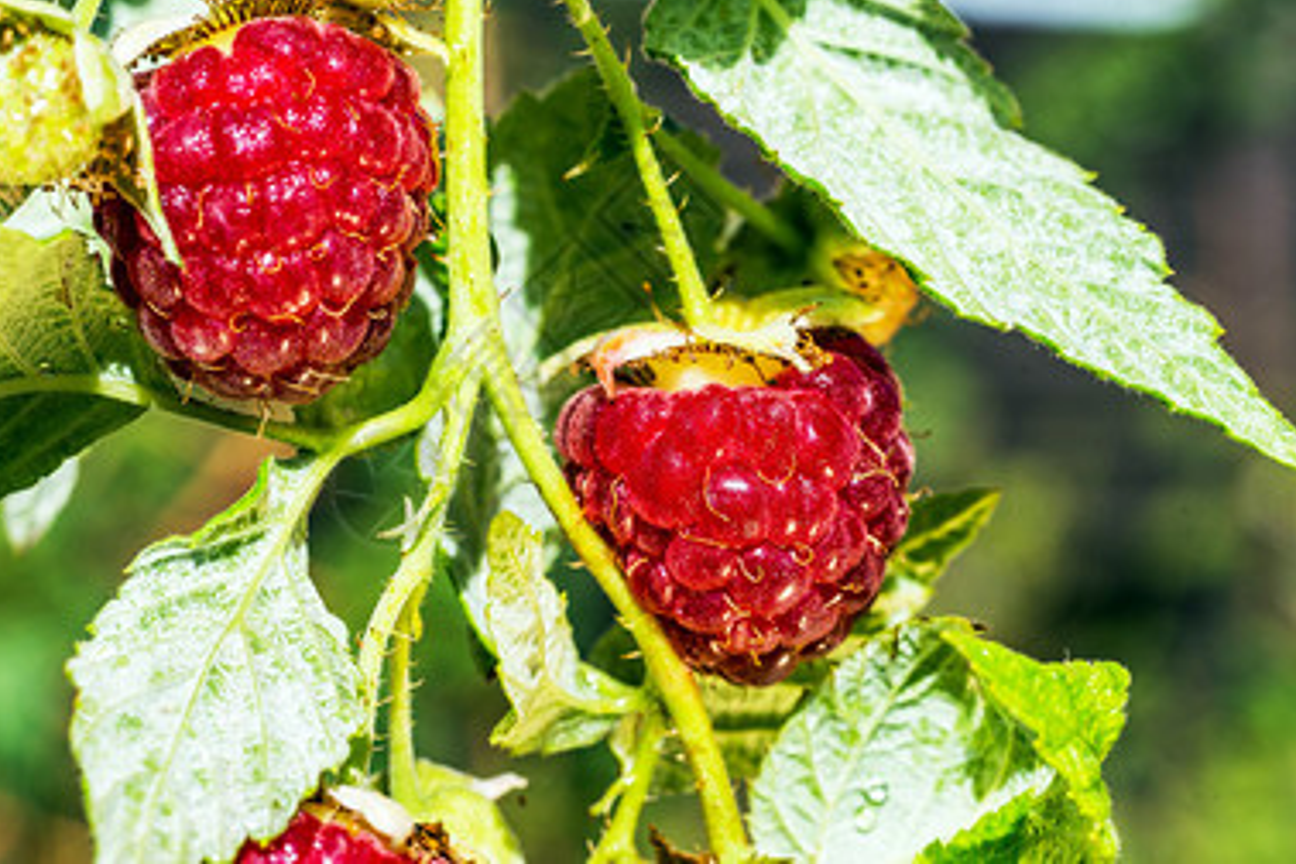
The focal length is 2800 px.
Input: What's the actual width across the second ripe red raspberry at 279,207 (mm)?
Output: 19 mm.
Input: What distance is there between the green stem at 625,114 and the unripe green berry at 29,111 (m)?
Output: 0.041 m.
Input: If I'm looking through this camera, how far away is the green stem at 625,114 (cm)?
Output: 18.2 cm.
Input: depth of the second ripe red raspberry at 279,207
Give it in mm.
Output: 170 mm.
